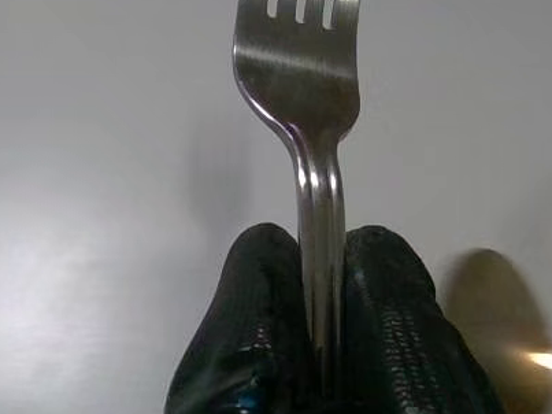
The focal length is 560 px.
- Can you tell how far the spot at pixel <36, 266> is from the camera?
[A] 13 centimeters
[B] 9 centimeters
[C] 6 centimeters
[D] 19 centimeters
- [D] 19 centimeters
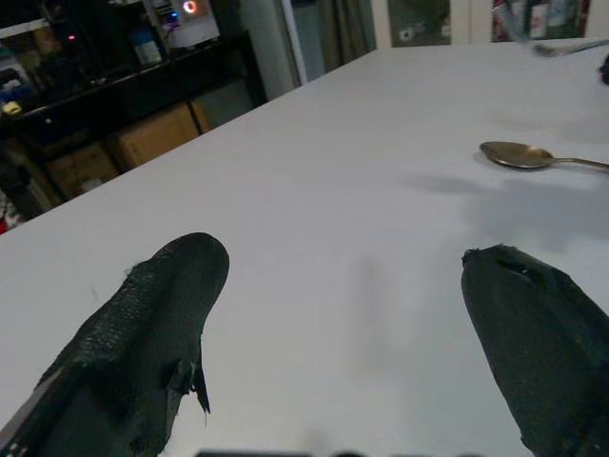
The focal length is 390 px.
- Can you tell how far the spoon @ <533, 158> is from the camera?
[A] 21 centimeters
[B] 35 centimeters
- [B] 35 centimeters
